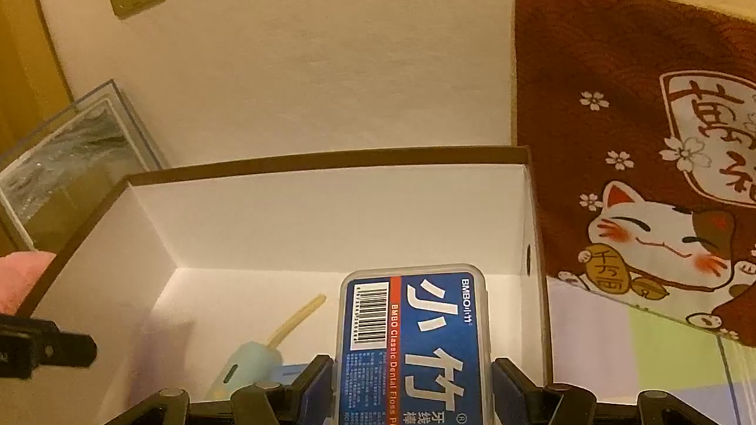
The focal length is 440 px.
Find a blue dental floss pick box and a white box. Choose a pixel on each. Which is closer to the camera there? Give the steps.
Blue dental floss pick box: at (417, 372), depth ≈ 12.7 cm
White box: at (149, 231), depth ≈ 36.4 cm
Compare the depths: 12.7 < 36.4
Closer to the camera: blue dental floss pick box
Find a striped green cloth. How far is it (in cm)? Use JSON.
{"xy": [679, 367], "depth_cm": 26.4}
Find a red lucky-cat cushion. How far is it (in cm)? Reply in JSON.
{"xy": [691, 160], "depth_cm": 21.6}
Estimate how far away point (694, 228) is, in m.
0.239
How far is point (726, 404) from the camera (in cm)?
23.5
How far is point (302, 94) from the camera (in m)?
0.445
